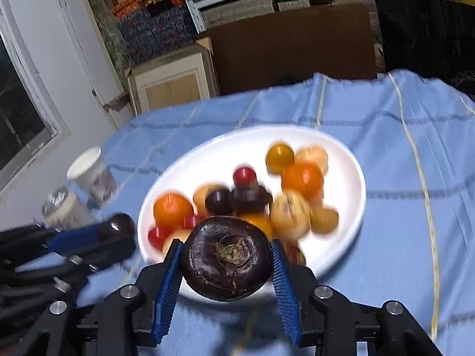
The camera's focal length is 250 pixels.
Does the dark brown round fruit seen at (x=226, y=256) surpass 3 cm in width? Format: JSON

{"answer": true}

Tell me: the dark brown round fruit seen at (x=226, y=256) or the paper cup seen at (x=89, y=171), which is nearer the camera? Format: JSON

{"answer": "dark brown round fruit"}

